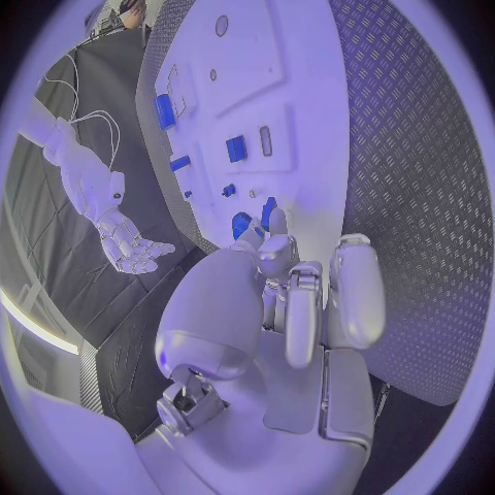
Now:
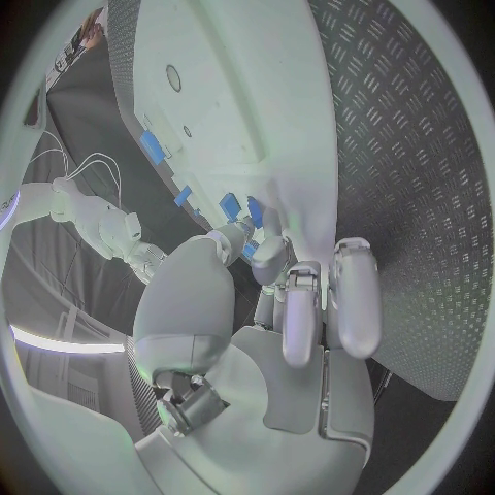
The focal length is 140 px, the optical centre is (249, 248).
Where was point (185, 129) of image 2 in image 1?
[211, 73]
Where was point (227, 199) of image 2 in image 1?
[236, 138]
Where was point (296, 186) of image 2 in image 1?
[314, 107]
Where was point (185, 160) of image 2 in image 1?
[193, 124]
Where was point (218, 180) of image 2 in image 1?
[226, 133]
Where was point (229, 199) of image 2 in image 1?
[238, 139]
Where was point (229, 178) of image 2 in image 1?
[242, 121]
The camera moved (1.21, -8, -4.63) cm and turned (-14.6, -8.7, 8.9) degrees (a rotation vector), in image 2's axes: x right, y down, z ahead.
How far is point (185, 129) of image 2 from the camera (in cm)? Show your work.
Same point in image 1: (211, 73)
Lens distortion: too large to triangulate
Depth by eye ≈ 12.5 cm
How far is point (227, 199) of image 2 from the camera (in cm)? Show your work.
Same point in image 1: (236, 138)
Lens distortion: too large to triangulate
Depth by eye ≈ 15.5 cm
